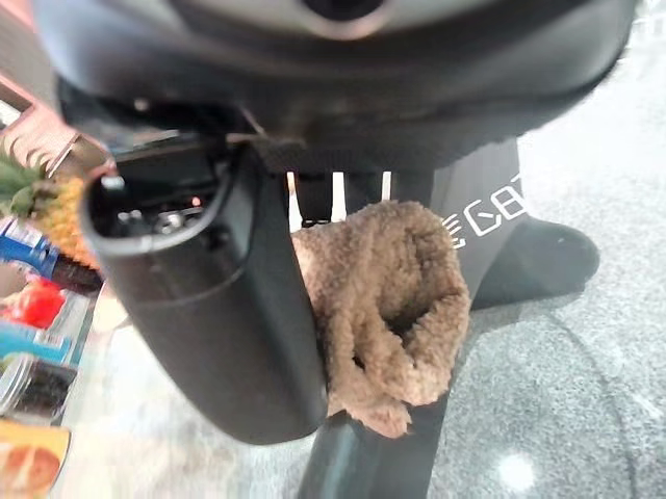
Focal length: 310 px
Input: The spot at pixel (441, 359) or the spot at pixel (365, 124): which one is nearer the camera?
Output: spot at pixel (365, 124)
